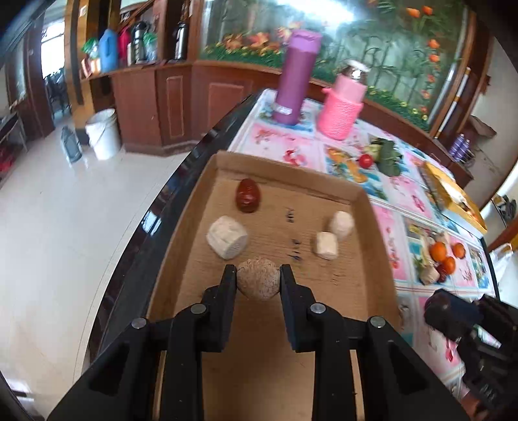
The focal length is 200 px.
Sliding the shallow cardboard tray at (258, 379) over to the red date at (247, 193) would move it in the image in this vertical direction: up.
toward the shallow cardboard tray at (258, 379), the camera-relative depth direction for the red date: closer
